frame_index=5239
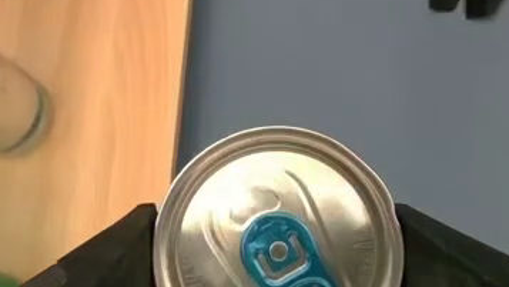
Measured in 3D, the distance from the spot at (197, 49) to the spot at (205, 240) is 25.9 centimetres.
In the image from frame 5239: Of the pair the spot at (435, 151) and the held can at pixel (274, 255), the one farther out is the spot at (435, 151).
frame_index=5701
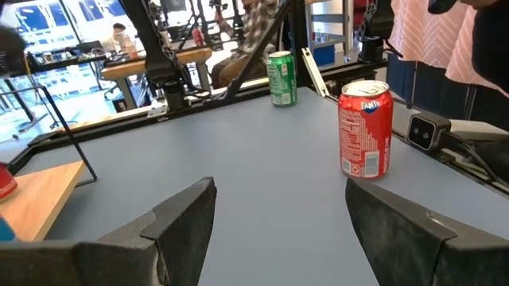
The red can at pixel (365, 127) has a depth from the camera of 31.5 centimetres.
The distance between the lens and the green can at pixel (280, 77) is 59.8 centimetres.
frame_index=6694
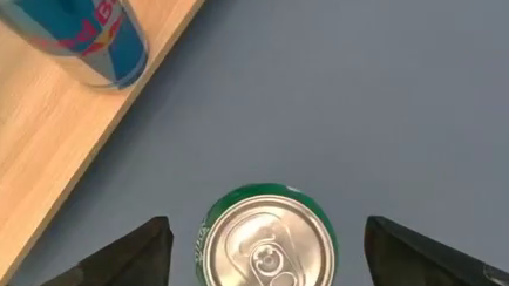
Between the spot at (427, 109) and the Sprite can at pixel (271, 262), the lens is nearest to the Sprite can at pixel (271, 262).
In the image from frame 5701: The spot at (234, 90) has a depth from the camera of 70.7 centimetres.
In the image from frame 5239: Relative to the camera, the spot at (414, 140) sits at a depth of 31.3 centimetres.
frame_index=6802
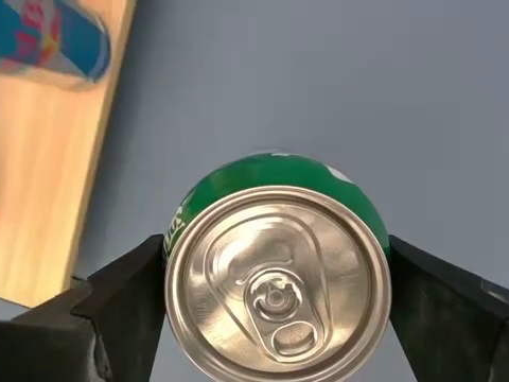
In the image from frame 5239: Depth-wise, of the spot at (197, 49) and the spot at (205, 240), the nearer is the spot at (205, 240).
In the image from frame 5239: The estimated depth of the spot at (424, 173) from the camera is 30.7 centimetres.
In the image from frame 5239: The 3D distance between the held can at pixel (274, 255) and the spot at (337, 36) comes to 26.9 centimetres.
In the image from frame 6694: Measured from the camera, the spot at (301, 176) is 27.5 centimetres away.
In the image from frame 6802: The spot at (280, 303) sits 7.2 centimetres from the camera.
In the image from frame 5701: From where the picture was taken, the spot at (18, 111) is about 341.4 centimetres away.
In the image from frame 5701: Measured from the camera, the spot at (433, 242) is 6.0 centimetres away.
